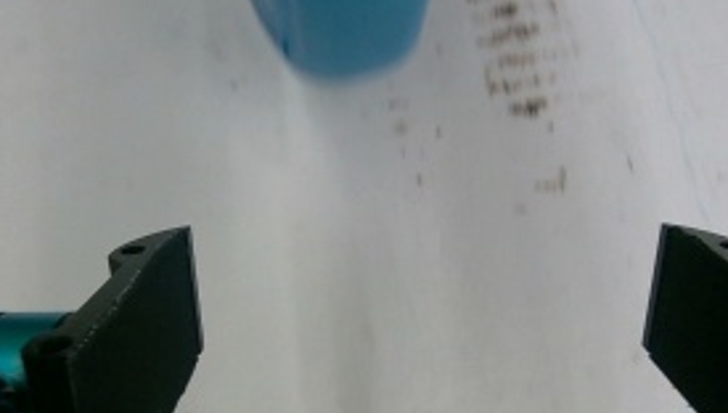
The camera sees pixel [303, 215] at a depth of 21.9 centimeters.
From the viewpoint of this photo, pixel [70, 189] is 21.5 centimeters away.
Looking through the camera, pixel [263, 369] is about 20.4 centimeters away.
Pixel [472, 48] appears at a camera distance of 24.3 centimeters.
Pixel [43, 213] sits 21.2 centimeters from the camera.
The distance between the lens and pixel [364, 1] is 20.4 centimeters.
